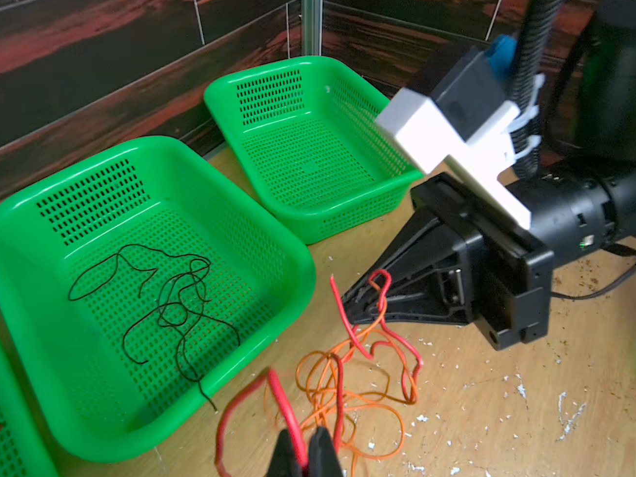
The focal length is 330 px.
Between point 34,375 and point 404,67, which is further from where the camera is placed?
point 404,67

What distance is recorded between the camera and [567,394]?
36.3 centimetres

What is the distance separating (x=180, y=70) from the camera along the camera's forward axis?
1.751ft

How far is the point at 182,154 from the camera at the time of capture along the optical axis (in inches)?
18.29

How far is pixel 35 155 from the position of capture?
16.14 inches

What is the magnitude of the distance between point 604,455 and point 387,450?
21.5 cm

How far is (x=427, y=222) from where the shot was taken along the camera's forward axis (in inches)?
8.19

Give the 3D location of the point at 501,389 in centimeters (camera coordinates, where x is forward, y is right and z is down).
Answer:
(36.5, 20.2, 15.8)

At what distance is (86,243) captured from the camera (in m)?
0.47

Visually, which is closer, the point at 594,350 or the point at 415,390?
the point at 415,390

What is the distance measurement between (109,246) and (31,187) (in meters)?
0.11

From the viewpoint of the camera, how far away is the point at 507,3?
538mm

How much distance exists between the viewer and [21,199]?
0.40 meters

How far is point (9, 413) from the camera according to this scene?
0.24 metres

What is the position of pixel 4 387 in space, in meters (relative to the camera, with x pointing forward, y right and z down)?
(0.255, -0.264, 0.117)

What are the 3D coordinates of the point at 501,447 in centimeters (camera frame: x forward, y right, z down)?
(32.9, 18.4, 19.8)

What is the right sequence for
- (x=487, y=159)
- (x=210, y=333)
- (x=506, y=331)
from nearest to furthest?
(x=487, y=159), (x=506, y=331), (x=210, y=333)

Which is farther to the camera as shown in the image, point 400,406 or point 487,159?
point 400,406

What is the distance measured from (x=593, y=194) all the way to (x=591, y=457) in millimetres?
286

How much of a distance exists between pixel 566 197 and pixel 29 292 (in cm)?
48.5

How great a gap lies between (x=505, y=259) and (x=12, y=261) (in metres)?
0.49

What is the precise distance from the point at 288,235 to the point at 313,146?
307 millimetres

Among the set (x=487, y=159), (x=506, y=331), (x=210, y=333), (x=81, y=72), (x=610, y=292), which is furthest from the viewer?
(x=610, y=292)
